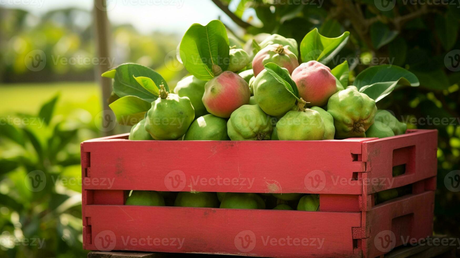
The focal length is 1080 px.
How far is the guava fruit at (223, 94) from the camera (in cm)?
164.8
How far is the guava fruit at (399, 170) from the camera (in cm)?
168.1
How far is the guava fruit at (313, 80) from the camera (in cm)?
164.0
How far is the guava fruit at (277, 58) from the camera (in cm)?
169.1
